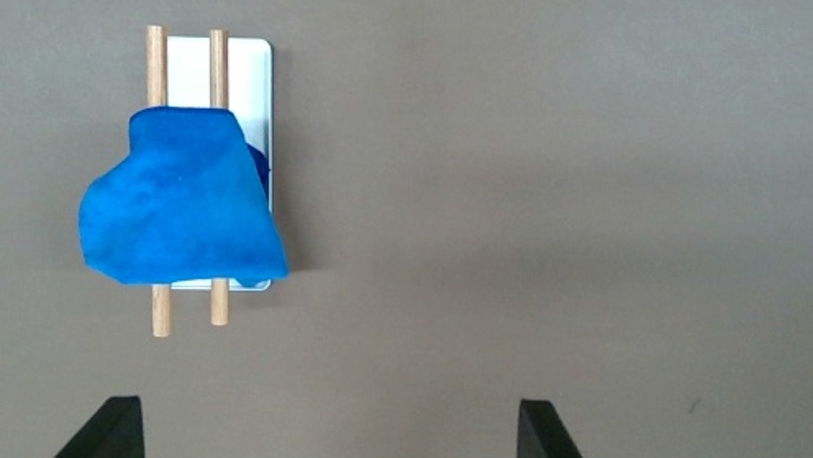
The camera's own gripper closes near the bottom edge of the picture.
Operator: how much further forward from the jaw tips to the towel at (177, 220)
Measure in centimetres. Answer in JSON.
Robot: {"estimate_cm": 32}
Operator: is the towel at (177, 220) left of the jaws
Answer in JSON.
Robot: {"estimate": true}
